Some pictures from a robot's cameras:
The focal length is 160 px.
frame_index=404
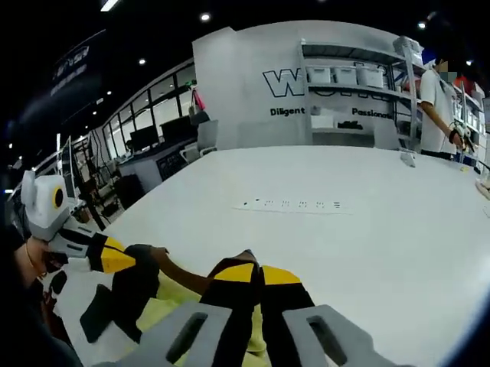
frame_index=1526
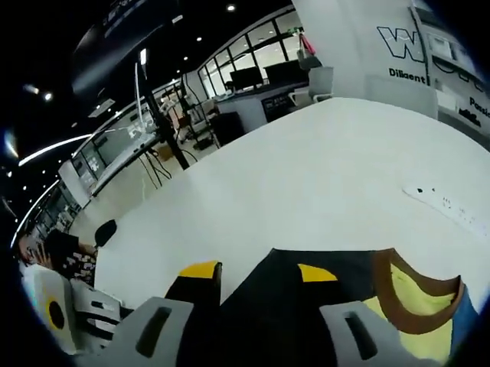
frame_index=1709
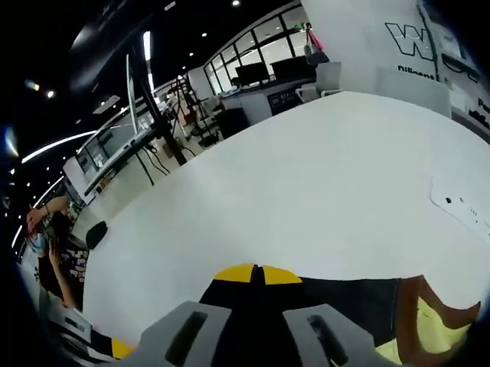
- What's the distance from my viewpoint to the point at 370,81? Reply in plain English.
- The distance from the camera to the point at 370,81 is 1.3 m.
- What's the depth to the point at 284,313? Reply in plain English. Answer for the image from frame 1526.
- Along the camera's viewing axis, the point at 284,313 is 0.1 m out.
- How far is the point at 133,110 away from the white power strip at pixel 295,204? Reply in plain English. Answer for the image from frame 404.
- Straight-line distance, the point at 133,110 to the white power strip at pixel 295,204: 5.4 m.
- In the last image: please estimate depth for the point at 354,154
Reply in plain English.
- Looking through the camera, the point at 354,154 is about 0.2 m away.
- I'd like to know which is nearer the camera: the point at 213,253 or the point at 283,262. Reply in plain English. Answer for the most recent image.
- Between the point at 213,253 and the point at 283,262, the lens is nearest to the point at 283,262.
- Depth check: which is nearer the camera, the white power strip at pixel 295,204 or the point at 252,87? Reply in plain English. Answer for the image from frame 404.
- Measured from the camera, the closer of the white power strip at pixel 295,204 and the point at 252,87 is the white power strip at pixel 295,204.
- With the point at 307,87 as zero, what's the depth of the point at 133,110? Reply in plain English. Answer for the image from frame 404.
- How much farther the point at 133,110 is than the point at 307,87 from the camera: 1.9 m.
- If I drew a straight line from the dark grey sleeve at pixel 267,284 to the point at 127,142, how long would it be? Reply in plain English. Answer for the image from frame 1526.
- The point at 127,142 lies at a distance from the dark grey sleeve at pixel 267,284 of about 6.8 m.
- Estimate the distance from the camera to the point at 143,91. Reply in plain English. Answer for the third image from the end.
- Seen from the camera, the point at 143,91 lies at a depth of 3.0 m.
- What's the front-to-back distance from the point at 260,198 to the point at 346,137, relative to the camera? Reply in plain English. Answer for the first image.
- Taking the point at 260,198 as the reference, the point at 346,137 is farther away by 1.3 m.
